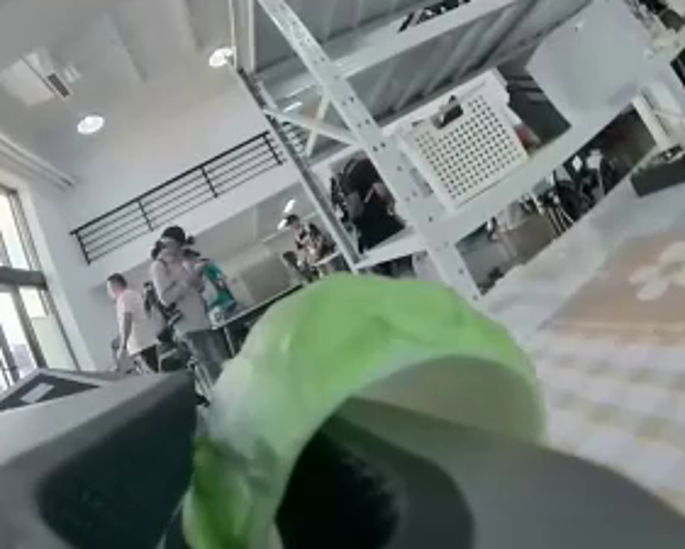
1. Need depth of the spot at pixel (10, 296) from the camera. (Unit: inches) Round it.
approximately 148 inches
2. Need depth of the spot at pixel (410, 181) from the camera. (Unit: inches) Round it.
approximately 30 inches
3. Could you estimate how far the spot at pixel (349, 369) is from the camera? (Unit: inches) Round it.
approximately 4 inches
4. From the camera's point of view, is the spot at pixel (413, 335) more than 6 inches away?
no
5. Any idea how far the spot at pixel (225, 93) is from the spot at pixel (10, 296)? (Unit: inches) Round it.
approximately 196 inches
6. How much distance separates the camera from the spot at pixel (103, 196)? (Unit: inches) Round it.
approximately 214 inches
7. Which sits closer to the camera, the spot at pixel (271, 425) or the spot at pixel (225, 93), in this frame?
the spot at pixel (271, 425)
